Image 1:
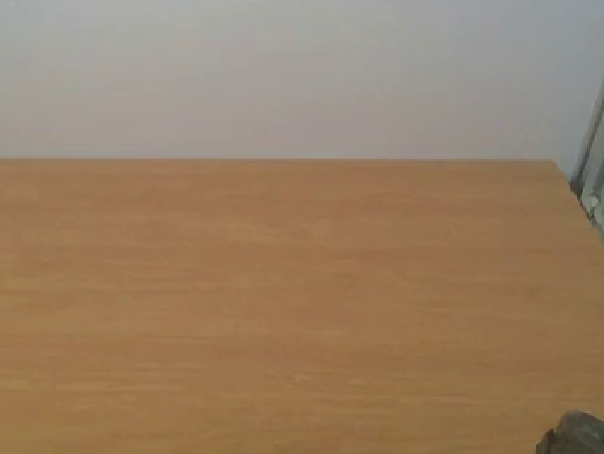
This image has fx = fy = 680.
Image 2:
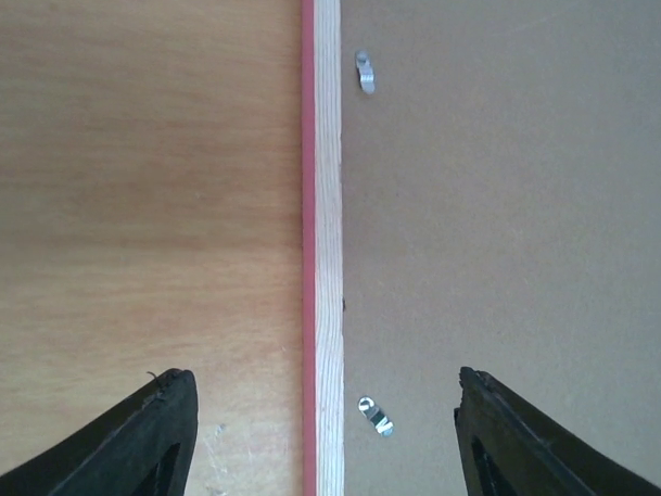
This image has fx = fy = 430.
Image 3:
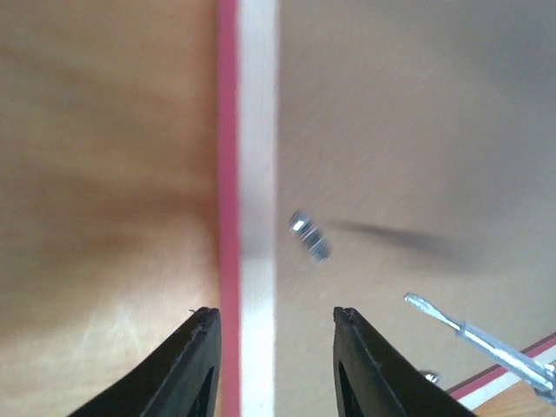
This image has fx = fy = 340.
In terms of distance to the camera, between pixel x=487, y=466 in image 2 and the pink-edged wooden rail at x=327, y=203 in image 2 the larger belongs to the pink-edged wooden rail at x=327, y=203 in image 2.
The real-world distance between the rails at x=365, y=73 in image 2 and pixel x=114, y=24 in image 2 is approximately 12.2 centimeters.
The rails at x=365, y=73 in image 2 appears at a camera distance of 22.5 centimeters.
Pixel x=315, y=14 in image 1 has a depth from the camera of 62.9 centimeters.
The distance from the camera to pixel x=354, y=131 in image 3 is 14.2 centimeters.
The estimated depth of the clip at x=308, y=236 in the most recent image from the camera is 13.8 centimeters.
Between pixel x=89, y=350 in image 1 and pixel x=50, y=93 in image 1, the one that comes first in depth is pixel x=89, y=350 in image 1.
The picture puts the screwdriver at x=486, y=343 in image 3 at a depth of 12.0 centimeters.
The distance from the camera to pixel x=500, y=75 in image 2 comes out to 26.3 centimeters.
